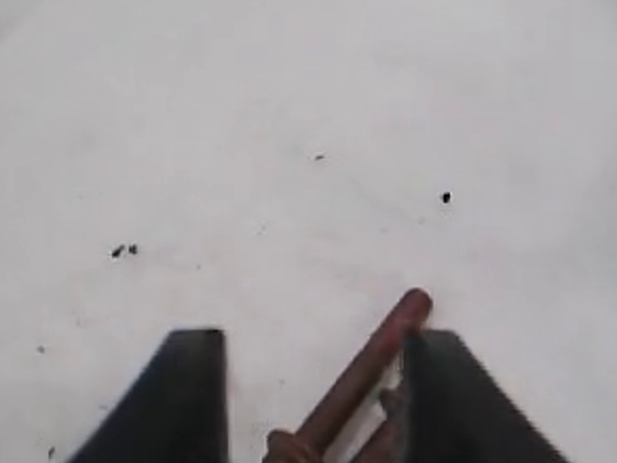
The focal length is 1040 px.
In camera coordinates, the surface at column 478, row 89 has a depth of 344 mm.
The camera sees the surface at column 244, row 326 at a depth of 300 mm.
Relative to the camera, the surface at column 603, row 195 sits at a depth of 320 mm.
Judging by eye, the surface at column 100, row 383 is 291 mm from the camera.
A straight line from the surface at column 478, row 89 to the surface at column 603, row 195 would be 54 mm long.
